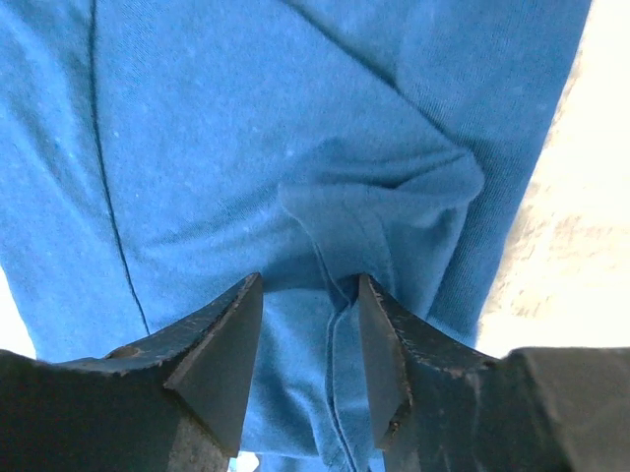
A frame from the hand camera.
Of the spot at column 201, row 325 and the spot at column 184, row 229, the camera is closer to the spot at column 201, row 325.
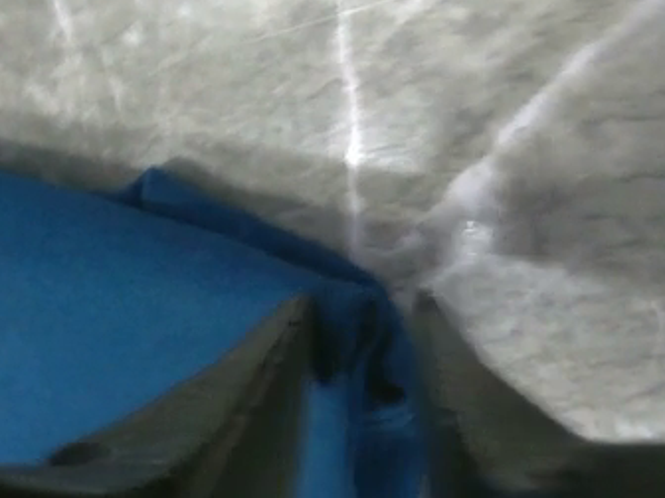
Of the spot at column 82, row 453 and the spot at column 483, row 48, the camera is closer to the spot at column 82, row 453.
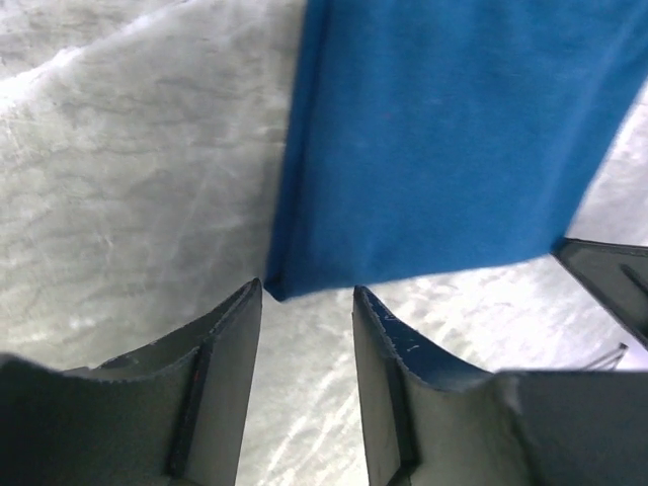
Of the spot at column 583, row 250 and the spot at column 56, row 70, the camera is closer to the spot at column 56, row 70.
